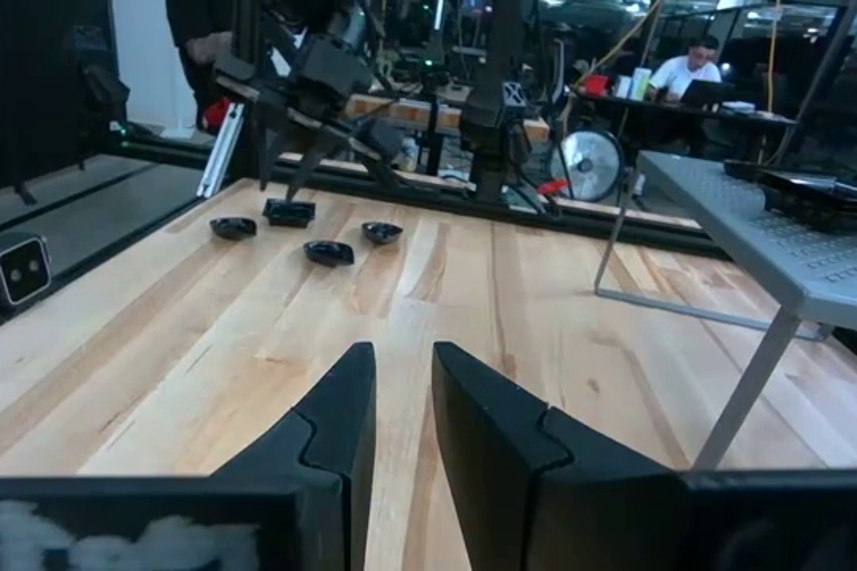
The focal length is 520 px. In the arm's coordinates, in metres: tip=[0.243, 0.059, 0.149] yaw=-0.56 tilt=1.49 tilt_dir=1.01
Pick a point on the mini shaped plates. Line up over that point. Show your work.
Mini shaped plates: pixel (329, 251)
Going straight down, the gripper lands: below the image
Error right in the image ≈ -0.041 m
Error up in the image ≈ 0.417 m
Image right, in the arm's axes = (cos(yaw), sin(yaw)) = (cos(-0.56), sin(-0.56)) = (0.847, -0.531)
Image up, in the arm's axes = (-sin(yaw), cos(yaw)) = (0.531, 0.847)
Move = error right * image right + error up * image up = -0.041 * (0.847, -0.531) + 0.417 * (0.531, 0.847) = (0.187, 0.375) m
Goal = tip + move = (0.243, 0.059) + (0.187, 0.375) = (0.430, 0.434) m
Distance to move = sqrt(0.187^2 + 0.375^2) = 0.419 m
Lined up to begin with (within 0.02 m)? 0.419 >= 0.02, so no
